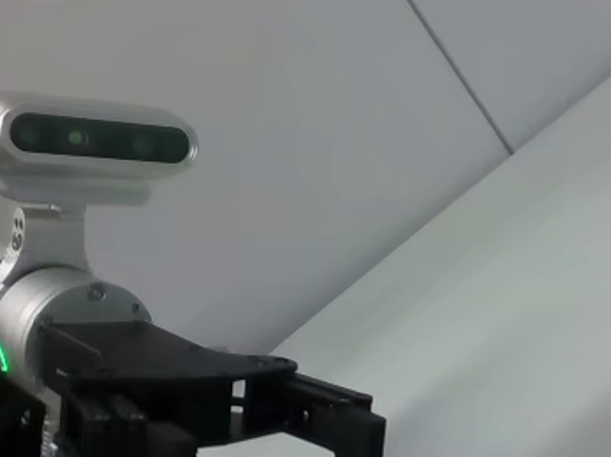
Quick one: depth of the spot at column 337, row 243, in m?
I'd say 0.876 m.
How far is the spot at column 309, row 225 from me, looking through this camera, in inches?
It's roughly 34.2 in from the lens.
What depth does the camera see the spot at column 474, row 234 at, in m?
It's roughly 0.770 m from the lens.
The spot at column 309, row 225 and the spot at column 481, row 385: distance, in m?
That's roughly 0.336 m.
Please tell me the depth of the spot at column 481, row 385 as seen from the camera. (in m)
0.557 m, roughly.
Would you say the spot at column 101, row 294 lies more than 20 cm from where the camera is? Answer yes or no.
yes
